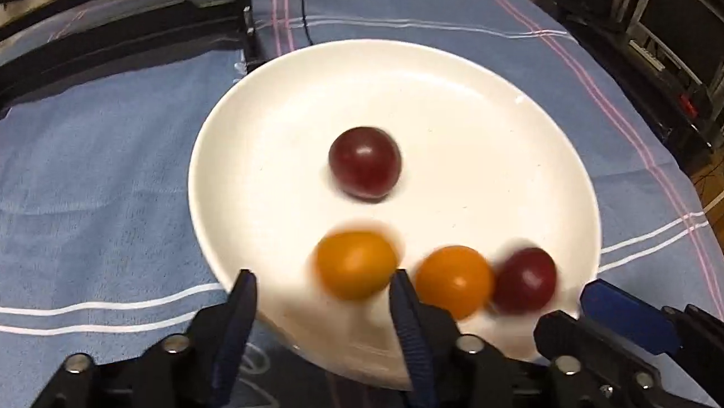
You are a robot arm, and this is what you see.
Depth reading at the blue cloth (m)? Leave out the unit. 0.176
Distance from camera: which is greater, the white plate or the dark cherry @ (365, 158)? white plate
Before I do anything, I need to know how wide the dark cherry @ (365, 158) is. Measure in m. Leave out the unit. 0.039
